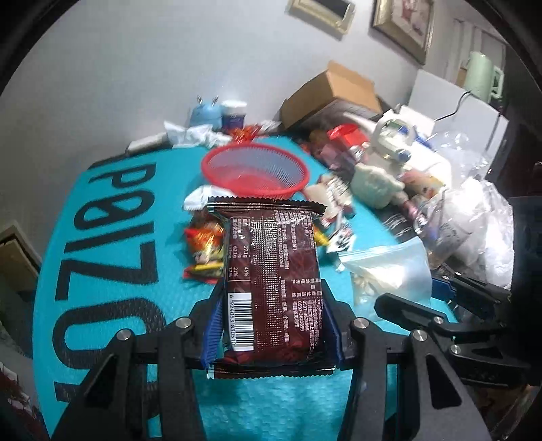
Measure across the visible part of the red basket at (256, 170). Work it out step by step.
Actual size ≈ 17.7 cm
Edge pixels: (200, 167), (309, 172)
Size in pixels = √((309 − 200)² + (172 − 167)²) = 109 px
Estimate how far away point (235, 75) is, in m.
0.468
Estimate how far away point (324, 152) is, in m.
0.502
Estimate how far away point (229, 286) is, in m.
0.090
